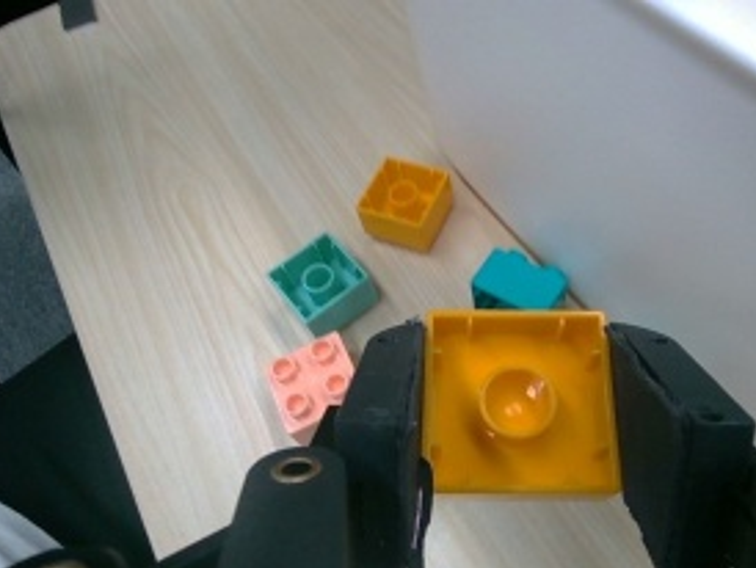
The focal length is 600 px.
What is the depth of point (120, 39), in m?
0.37
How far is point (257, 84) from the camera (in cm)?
33.5
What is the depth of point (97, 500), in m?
0.30
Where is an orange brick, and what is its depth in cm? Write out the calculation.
Location: (514, 406)
Edge pixels: (521, 312), (521, 492)
Apparent size = 492 - 312 = 180 px
Real size ≈ 2.7 cm
Depth = focal length * real size / apparent size = 600 * 2.7 / 180 = 9.0 cm
